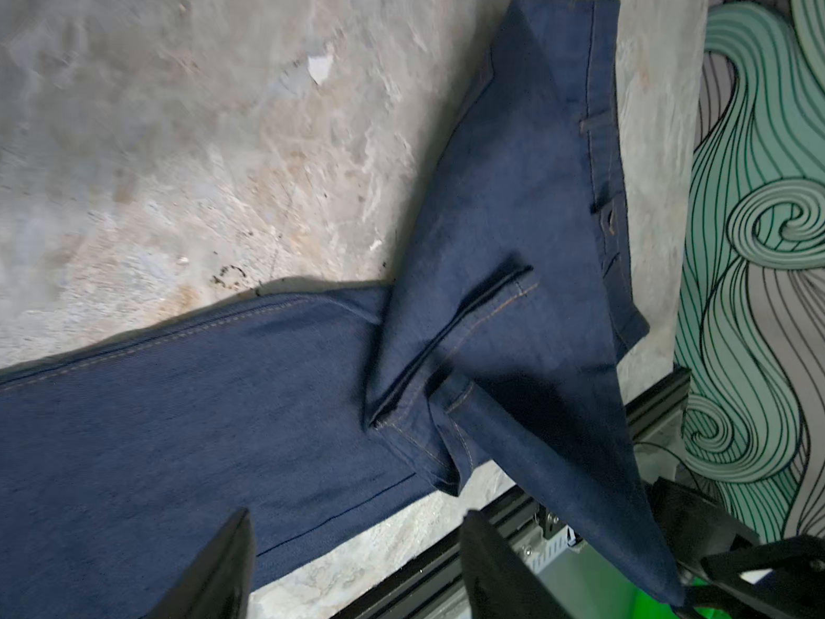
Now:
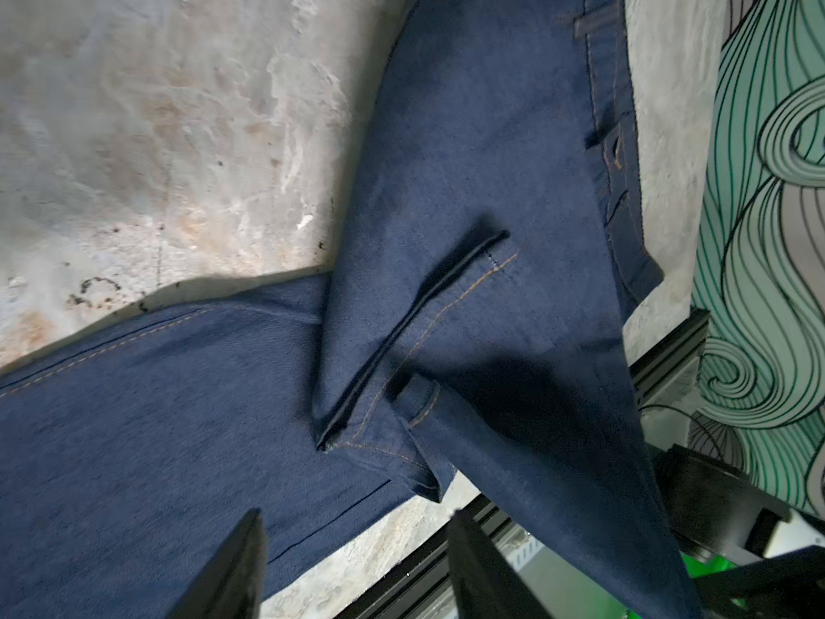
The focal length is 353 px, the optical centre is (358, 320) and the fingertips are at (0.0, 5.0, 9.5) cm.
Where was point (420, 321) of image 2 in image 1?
[459, 329]
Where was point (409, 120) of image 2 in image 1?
[465, 180]
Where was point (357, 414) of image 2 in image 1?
[405, 398]
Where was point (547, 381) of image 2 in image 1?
[554, 396]
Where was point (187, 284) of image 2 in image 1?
[289, 280]
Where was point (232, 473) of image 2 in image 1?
[297, 440]
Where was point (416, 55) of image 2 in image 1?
[473, 137]
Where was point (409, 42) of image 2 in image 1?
[467, 127]
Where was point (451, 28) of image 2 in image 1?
[501, 121]
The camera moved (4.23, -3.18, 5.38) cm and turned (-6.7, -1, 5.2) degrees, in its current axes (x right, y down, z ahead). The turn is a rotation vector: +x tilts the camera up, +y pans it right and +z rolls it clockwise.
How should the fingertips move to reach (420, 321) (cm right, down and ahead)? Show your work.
In image 1: (459, 329)
Lens distortion: small
Without the rotation = (459, 329) rotated by (6.7, 1, -5.2) degrees = (465, 278)
Parallax in x = 465 - 420 = 45 px
Pixels from centre = 465 - 358 = 107 px
Depth = (focal length * move right - pixels from centre * move ahead) / parallax = (353 * 4.23 - 107 * 5.38) / 45 = (1493.19 - 575.66) / 45 = 917.53 / 45 = 20.4 cm
Right of the camera = (x - centre x) * depth / focal length = (420 - 358) * 20.4 / 353 = 3.6 cm
Down from the camera = (y - centre y) * depth / focal length = (321 - 320) * 20.4 / 353 = 0.1 cm
Offset = (right, down, depth) - fingertips = (3.6, 0.1, 20.4) - (0.0, 5.0, 9.5) = (3.6, -4.9, 10.9) cm
Between the fingers? no
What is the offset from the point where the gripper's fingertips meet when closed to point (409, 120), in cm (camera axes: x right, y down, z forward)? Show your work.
In image 1: (465, 180)
Lens distortion: small
Without the rotation = (465, 180) rotated by (6.7, 1, -5.2) degrees = (462, 119)
Parallax in x = 462 - 409 = 53 px
Pixels from centre = 462 - 358 = 104 px
Depth = (focal length * move right - pixels from centre * move ahead) / parallax = (353 * 4.23 - 104 * 5.38) / 53 = (1493.19 - 559.52) / 53 = 933.67 / 53 = 17.6 cm
Right of the camera: about 2.5 cm
Down from the camera: about -9.4 cm
Offset = (right, down, depth) - fingertips = (2.5, -9.4, 17.6) - (0.0, 5.0, 9.5) = (2.5, -14.4, 8.1) cm
Between the fingers? no
